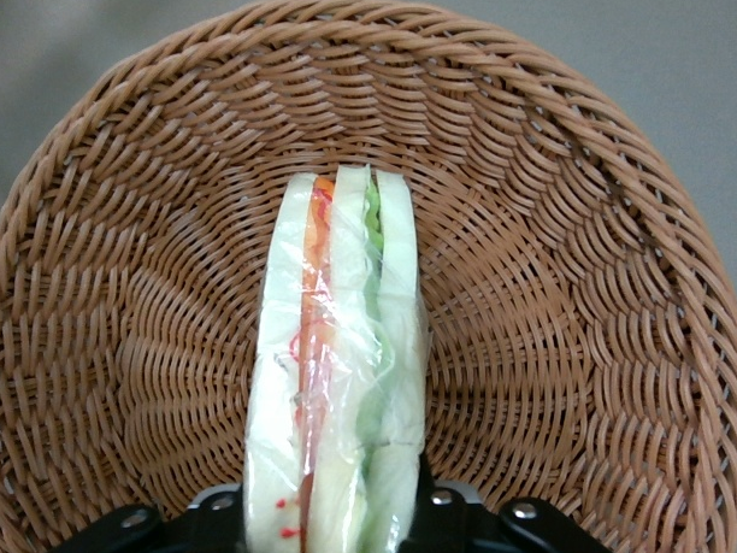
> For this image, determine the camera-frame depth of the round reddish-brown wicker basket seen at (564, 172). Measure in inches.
Maybe 6.7 in.
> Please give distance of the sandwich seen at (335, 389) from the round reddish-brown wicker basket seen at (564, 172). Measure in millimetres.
I'd say 115 mm.
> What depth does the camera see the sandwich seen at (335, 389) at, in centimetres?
Looks like 12.1 cm.
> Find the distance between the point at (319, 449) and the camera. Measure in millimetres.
Roughly 113 mm from the viewpoint.
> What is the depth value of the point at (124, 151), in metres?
It's about 0.198 m away.
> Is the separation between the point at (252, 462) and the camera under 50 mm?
no
